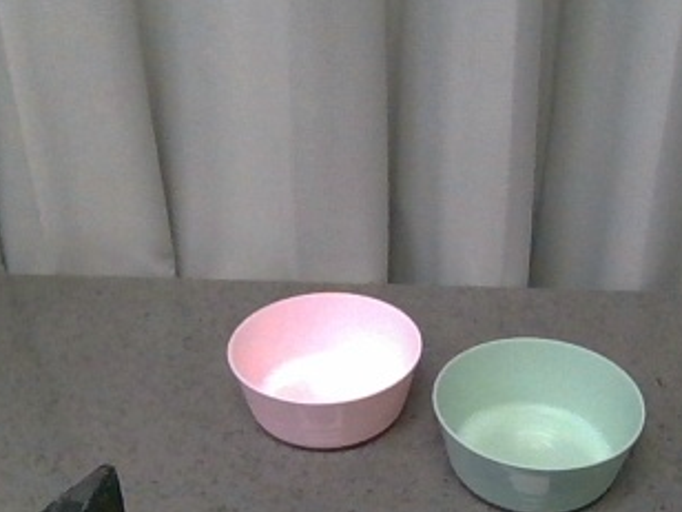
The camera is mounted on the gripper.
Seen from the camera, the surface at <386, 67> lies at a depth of 64.2 centimeters.
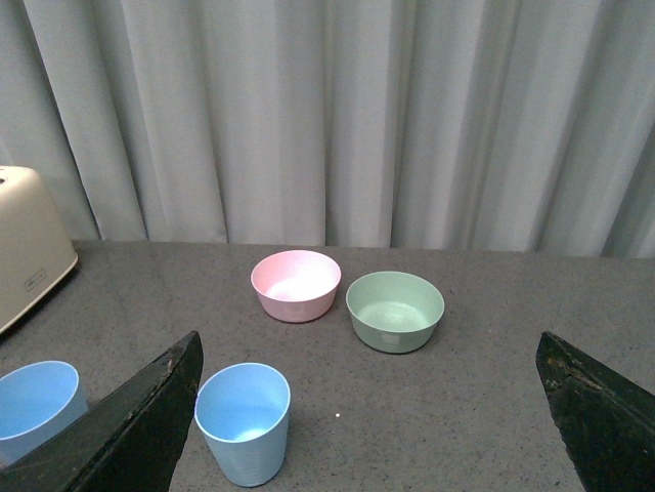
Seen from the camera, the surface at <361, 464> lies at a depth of 36.3 centimeters.
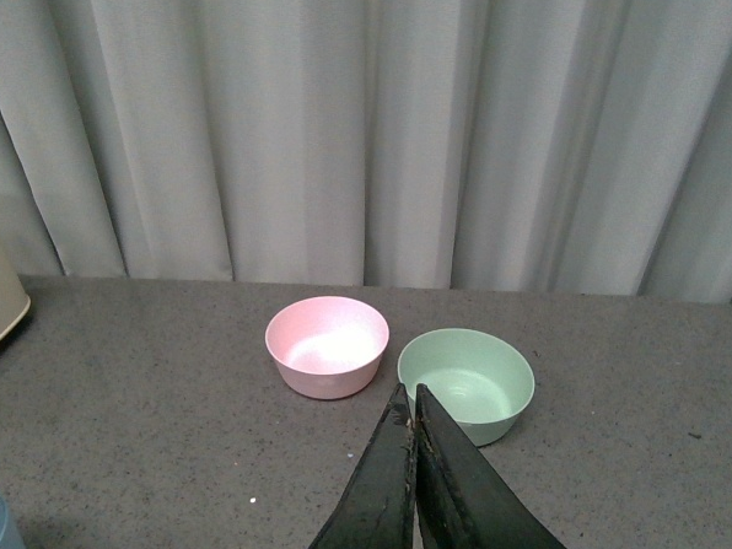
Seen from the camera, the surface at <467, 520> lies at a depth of 6.4 centimeters.
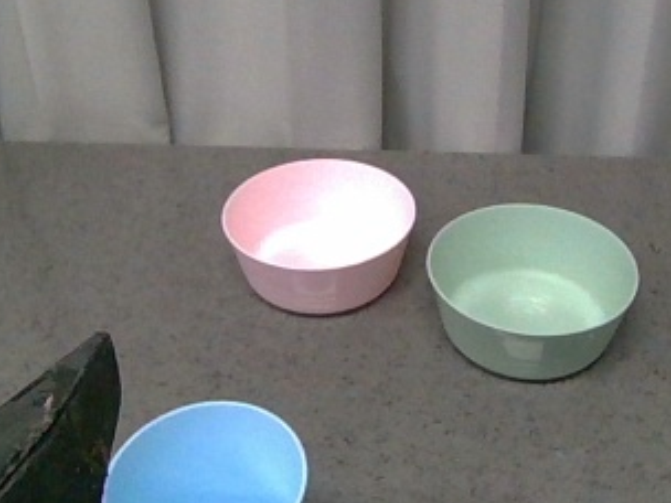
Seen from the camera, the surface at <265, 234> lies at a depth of 58.8 centimeters.
